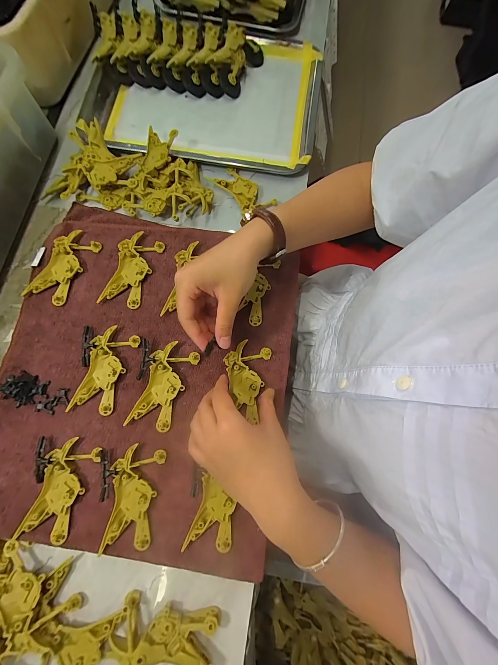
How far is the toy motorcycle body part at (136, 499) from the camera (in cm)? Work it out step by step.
Opposite edges: (158, 449), (139, 551)
Physical size ≈ 11.1 cm
Size in the image = √((158 - 139)² + (551 - 449)²) = 104 px
Focal length ≈ 270 px
Distance from the camera = focal length · physical size / size in the image = 270 · 11.1 / 104 = 28.8 cm
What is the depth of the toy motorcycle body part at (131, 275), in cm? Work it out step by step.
Opposite edges: (141, 230), (111, 299)
Physical size ≈ 9.8 cm
Size in the image = √((141 - 111)² + (299 - 230)²) = 75 px
Distance from the camera = focal length · physical size / size in the image = 270 · 9.8 / 75 = 35.3 cm
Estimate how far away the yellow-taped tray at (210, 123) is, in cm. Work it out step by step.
Opposite edges: (116, 94), (316, 115)
Physical size ≈ 32.4 cm
Size in the image = √((316 - 116)² + (115 - 94)²) = 201 px
Distance from the camera = focal length · physical size / size in the image = 270 · 32.4 / 201 = 43.5 cm
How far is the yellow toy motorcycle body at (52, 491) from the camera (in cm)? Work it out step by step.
Opposite edges: (95, 447), (53, 546)
Physical size ≈ 11.5 cm
Size in the image = √((95 - 53)² + (546 - 447)²) = 108 px
Distance from the camera = focal length · physical size / size in the image = 270 · 11.5 / 108 = 28.8 cm
